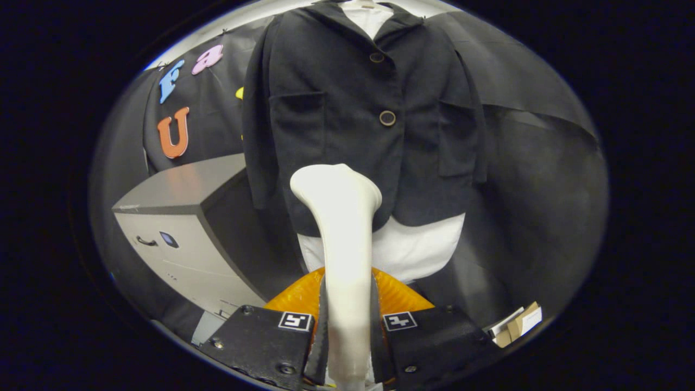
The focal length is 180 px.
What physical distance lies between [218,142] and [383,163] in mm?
775

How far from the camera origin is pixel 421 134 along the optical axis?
0.23 metres

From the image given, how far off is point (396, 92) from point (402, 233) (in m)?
0.26

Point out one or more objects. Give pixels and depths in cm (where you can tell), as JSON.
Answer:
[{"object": "steamer", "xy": [341, 228]}, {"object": "hanging jacket", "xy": [347, 108], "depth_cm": 20.8}]

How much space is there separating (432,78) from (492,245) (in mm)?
663

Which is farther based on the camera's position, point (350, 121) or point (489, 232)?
point (489, 232)

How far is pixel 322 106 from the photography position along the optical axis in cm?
20.1

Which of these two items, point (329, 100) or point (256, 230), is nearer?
point (329, 100)

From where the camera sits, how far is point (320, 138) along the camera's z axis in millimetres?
219

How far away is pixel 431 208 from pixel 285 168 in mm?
240

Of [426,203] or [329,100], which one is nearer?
[329,100]

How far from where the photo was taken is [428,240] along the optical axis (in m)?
0.29

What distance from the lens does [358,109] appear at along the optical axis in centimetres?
21.0

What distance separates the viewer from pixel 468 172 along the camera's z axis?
26.0 centimetres

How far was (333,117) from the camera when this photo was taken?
210 mm

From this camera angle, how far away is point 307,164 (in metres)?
0.23

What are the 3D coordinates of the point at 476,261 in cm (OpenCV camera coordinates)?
(53.7, 31.0, 56.1)

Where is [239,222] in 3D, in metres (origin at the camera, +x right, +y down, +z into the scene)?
(-0.160, 0.039, 0.208)
